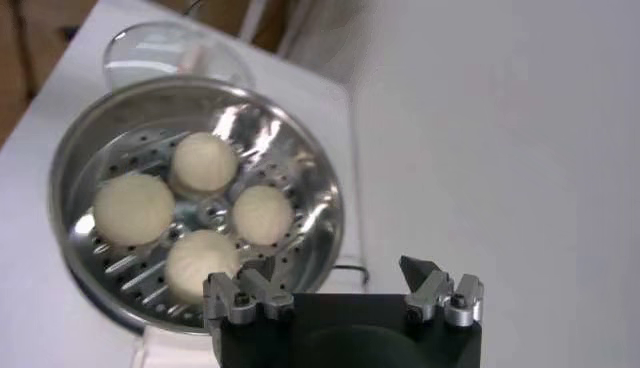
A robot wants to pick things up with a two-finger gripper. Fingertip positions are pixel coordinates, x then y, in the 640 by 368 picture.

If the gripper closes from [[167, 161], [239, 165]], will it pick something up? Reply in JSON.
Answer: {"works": true}

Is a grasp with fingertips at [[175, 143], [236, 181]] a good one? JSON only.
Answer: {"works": true}

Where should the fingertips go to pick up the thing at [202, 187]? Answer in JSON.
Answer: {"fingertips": [[167, 153], [238, 176]]}

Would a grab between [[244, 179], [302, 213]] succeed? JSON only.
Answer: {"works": false, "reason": "slips"}

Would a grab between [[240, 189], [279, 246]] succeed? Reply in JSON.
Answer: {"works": true}

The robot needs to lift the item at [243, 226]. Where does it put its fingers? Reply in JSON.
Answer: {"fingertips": [[231, 195], [289, 238]]}

